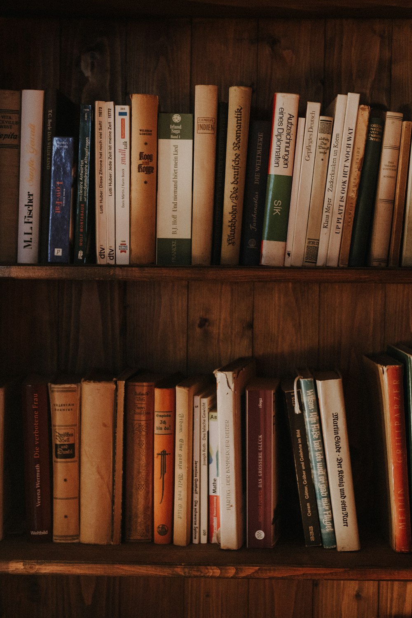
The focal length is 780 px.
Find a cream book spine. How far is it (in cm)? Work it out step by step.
Pixel: (235, 172)
Opposite edges: (229, 264), (240, 86)
Apparent size = √((240 − 229)² + (264 − 86)²) = 178 px
Physical size ≈ 20.4 cm
Distance from the camera = focal length × physical size / apparent size = 780 × 20.4 / 178 = 89.4 cm
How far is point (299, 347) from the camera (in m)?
1.007
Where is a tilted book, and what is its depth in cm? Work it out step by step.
Pixel: (232, 448)
Opposite edges: (230, 548), (234, 361)
Apparent size = √((234 − 230)² + (548 − 361)²) = 187 px
Physical size ≈ 21.0 cm
Distance from the camera = focal length × physical size / apparent size = 780 × 21.0 / 187 = 87.6 cm
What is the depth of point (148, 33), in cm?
99.3
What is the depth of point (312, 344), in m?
1.007
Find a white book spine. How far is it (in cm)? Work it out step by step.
Pixel: (338, 464)
Opposite edges: (328, 380), (348, 551)
Apparent size = √((348 − 328)² + (551 − 380)²) = 172 px
Physical size ≈ 19.2 cm
Distance from the camera = focal length × physical size / apparent size = 780 × 19.2 / 172 = 87.1 cm
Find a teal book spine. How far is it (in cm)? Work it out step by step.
Pixel: (317, 461)
Opposite edges: (306, 378), (330, 547)
Apparent size = √((330 − 306)² + (547 − 378)²) = 171 px
Physical size ≈ 19.2 cm
Distance from the camera = focal length × physical size / apparent size = 780 × 19.2 / 171 = 87.6 cm
